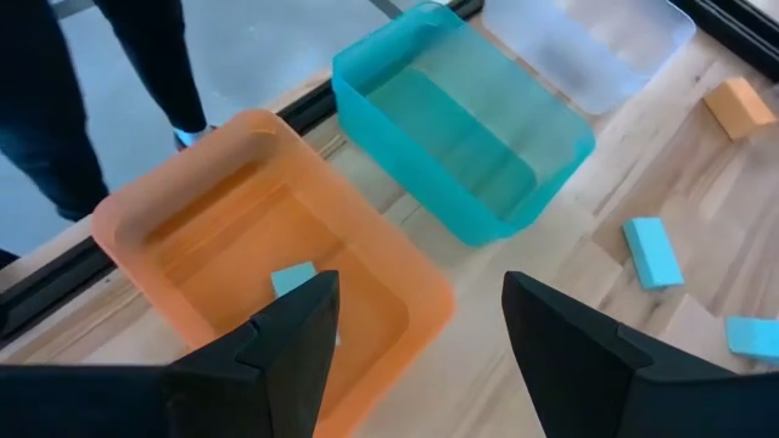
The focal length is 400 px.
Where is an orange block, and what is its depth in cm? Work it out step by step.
Location: (739, 108)
Endpoints: (722, 84), (755, 131)
Size in the image = √((755 − 722)² + (131 − 84)²) = 57 px
Actual size ≈ 6.1 cm
Depth = focal length × actual size ÷ size in the image = 400 × 6.1 ÷ 57 = 42.8 cm
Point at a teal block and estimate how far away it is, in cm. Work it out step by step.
Location: (659, 269)
Endpoints: (641, 218), (664, 286)
Size in the image = √((664 − 641)² + (286 − 218)²) = 72 px
Actual size ≈ 6.1 cm
Depth = focal length × actual size ÷ size in the image = 400 × 6.1 ÷ 72 = 33.9 cm
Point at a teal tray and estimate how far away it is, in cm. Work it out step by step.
Location: (455, 121)
Endpoints: (399, 182), (503, 56)
Size in the image = √((503 − 399)² + (182 − 56)²) = 163 px
Actual size ≈ 13.9 cm
Depth = focal length × actual size ÷ size in the image = 400 × 13.9 ÷ 163 = 34.1 cm
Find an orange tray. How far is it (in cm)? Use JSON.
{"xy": [245, 208], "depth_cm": 29.9}
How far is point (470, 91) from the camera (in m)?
0.377
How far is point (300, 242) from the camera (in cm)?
29.7
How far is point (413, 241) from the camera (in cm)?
31.4
